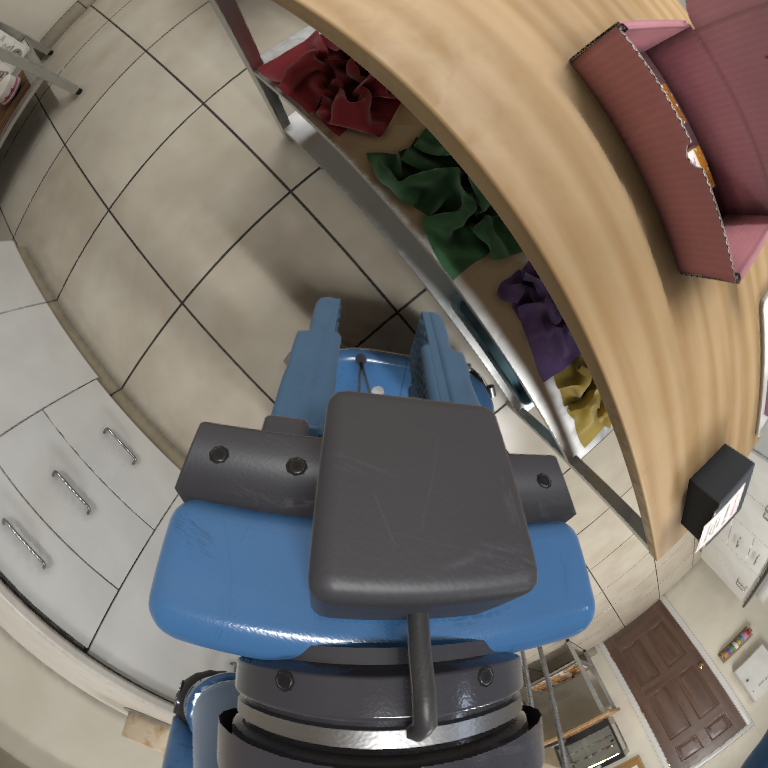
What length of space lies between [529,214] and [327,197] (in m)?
0.831

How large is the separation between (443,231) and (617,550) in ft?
7.325

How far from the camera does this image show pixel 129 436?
0.865m

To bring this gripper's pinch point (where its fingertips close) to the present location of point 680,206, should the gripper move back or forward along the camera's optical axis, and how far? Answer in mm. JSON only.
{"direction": "forward", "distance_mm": 21}

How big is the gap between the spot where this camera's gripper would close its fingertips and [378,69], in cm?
21.9

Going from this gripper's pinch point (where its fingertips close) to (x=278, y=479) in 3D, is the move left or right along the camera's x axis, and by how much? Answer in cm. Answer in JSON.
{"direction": "left", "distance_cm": 1.8}

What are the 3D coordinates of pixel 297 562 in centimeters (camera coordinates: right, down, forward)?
(-1.5, 3.2, 5.2)

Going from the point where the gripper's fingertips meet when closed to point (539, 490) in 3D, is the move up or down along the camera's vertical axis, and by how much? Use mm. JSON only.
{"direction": "down", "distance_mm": 53}

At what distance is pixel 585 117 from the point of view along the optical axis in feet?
0.598

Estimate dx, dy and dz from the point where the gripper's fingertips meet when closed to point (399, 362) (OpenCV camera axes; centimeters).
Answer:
(4.0, -2.4, 62.0)

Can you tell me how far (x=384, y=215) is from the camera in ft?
2.663

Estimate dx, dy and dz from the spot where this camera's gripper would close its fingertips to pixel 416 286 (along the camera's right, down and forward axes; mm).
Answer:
(103, -273, 824)

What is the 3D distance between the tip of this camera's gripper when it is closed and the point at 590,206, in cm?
22.2

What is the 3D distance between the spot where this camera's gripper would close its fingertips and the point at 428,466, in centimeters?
11.6

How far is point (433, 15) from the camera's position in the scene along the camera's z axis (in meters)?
0.146

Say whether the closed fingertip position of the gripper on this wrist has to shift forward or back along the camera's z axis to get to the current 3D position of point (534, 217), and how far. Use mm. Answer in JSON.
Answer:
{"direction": "forward", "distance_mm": 57}

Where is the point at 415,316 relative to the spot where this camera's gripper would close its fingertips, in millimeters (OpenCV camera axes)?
(102, -184, 855)

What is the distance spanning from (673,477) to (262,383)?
1086 millimetres

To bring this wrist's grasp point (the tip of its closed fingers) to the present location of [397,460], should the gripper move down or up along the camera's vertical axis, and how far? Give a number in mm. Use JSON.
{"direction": "down", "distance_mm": 37}

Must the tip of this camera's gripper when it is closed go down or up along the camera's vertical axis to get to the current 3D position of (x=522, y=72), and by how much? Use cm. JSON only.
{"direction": "up", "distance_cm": 23.1}
